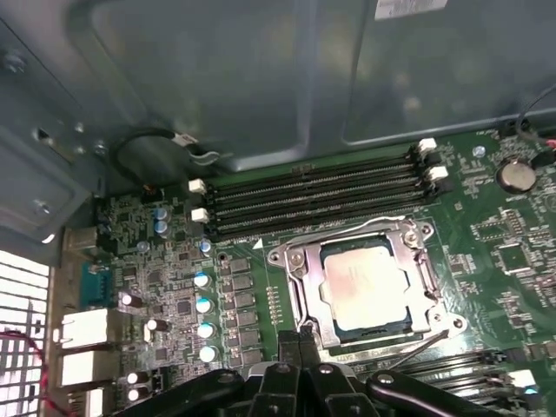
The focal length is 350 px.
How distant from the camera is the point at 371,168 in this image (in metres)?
0.227

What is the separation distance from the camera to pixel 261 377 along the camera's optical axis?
11.0 cm

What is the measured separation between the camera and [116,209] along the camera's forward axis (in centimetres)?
23.0

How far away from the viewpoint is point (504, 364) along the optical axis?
171 mm

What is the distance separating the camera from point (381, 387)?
10.4 cm

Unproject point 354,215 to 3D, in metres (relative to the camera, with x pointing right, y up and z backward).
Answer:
(0.049, -0.002, -0.217)

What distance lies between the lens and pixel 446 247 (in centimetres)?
20.7

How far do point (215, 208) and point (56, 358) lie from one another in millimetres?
113

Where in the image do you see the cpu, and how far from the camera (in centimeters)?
(365,289), 19.3 centimeters

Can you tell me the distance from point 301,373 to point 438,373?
0.337ft

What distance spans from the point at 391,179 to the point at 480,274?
76mm

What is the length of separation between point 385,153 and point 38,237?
0.207m

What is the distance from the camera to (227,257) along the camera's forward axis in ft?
0.699

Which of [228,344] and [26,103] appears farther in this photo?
[228,344]

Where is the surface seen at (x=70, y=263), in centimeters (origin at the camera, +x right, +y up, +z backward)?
(-11.6, -2.9, -19.3)

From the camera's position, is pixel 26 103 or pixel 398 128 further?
pixel 398 128

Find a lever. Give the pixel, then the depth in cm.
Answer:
[416,352], 18.5 cm

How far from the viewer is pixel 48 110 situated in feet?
0.500

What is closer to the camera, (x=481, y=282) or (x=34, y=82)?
(x=34, y=82)
